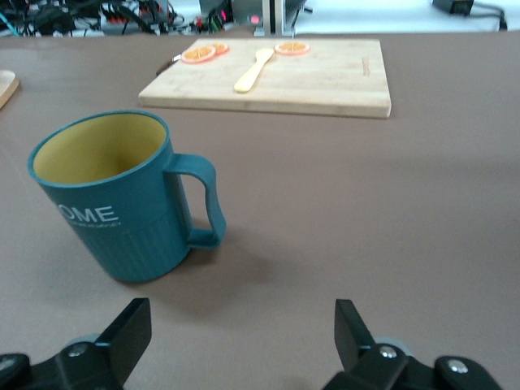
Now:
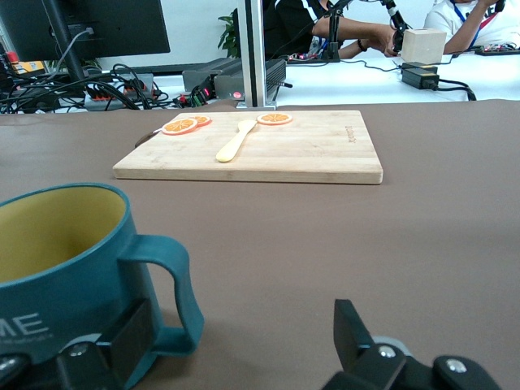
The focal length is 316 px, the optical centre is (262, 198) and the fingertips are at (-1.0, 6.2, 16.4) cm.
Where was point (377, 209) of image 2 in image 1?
[380, 141]
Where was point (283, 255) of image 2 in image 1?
[292, 179]
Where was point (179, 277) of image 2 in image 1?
[209, 186]
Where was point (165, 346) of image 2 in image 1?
[196, 241]
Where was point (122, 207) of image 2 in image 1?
[162, 131]
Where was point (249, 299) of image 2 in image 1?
[262, 211]
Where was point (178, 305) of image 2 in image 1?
[207, 208]
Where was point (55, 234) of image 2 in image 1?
[107, 152]
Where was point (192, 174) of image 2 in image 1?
[212, 103]
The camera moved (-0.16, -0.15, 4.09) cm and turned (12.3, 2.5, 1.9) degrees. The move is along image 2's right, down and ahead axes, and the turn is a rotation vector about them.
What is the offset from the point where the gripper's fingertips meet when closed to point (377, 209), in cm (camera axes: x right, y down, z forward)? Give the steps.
Match in image 1: (380, 141)
Lens distortion: small
With the camera's turn undone = (380, 141) rotated by (-12.3, -2.5, -1.9) degrees = (362, 206)
Parallax in x = 362 - 377 = -15 px
Pixels from centre = 362 - 262 = 100 px
Depth = (focal length · move right - pixels from centre · move ahead) / parallax = (316 · (-0.16) - 100 · 4.09) / (-15) = (-50.56 - 409) / (-15) = -459.56 / (-15) = 30.6 cm
Right of the camera = (x - centre x) · depth / focal length = (377 - 262) · 30.6 / 316 = 11.1 cm
Down from the camera = (y - centre y) · depth / focal length = (209 - 198) · 30.6 / 316 = 1.1 cm
From the fingertips = (right, down, depth) - fingertips = (11.1, 1.1, 30.6) - (-1.0, 6.2, 16.4) = (12.1, -5.1, 14.2) cm
Between the fingers? no
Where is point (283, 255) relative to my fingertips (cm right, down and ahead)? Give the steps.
Match in image 1: (292, 179)
Lens distortion: small, but the parallax is too slight for a reliable depth
Depth ≈ 26.2 cm
Right of the camera = (x - centre x) · depth / focal length = (283 - 262) · 26.2 / 316 = 1.7 cm
Down from the camera = (y - centre y) · depth / focal length = (255 - 198) · 26.2 / 316 = 4.7 cm
From the fingertips = (right, down, depth) - fingertips = (1.7, 4.7, 26.2) - (-1.0, 6.2, 16.4) = (2.7, -1.5, 9.8) cm
Between the fingers? no
